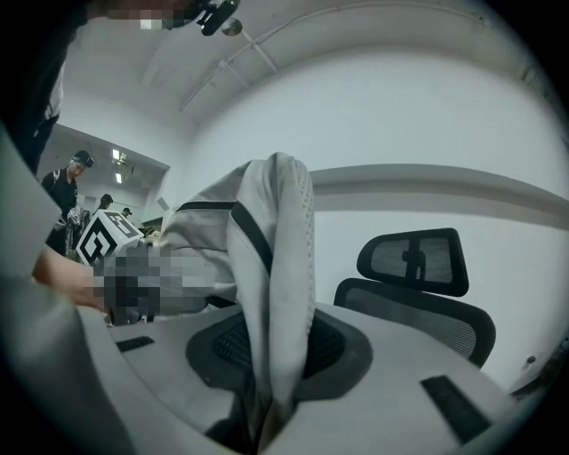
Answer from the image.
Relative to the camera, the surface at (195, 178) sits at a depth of 121 cm.
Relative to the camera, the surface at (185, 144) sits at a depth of 152 cm.
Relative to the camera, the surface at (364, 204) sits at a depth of 57 cm.
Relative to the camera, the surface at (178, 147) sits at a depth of 144 cm.
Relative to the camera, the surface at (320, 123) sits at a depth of 59 cm.
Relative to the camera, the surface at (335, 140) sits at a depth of 53 cm.
